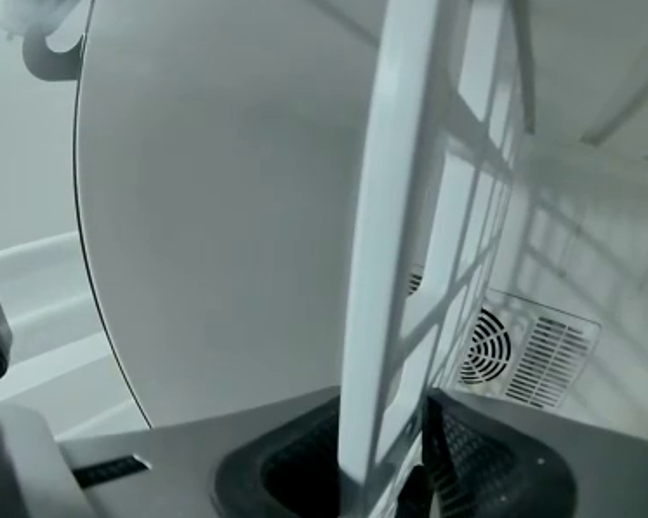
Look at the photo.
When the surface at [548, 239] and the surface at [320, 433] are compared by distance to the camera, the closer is the surface at [320, 433].
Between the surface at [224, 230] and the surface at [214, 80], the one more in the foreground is the surface at [214, 80].
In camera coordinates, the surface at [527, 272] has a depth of 149 mm.
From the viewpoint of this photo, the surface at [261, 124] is 163 mm away.
